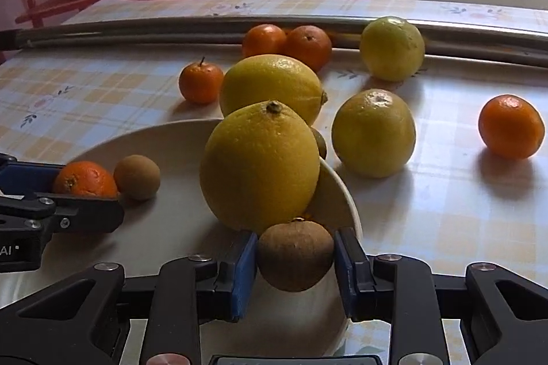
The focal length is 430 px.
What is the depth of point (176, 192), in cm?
24.3
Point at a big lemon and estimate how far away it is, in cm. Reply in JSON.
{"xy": [261, 166], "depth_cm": 15.9}
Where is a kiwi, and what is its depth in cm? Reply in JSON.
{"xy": [295, 254], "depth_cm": 13.0}
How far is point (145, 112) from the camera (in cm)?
32.9
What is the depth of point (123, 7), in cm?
59.0
